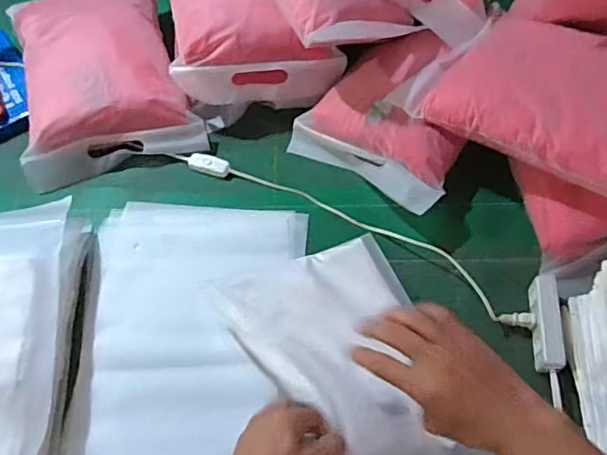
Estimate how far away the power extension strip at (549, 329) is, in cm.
63.1
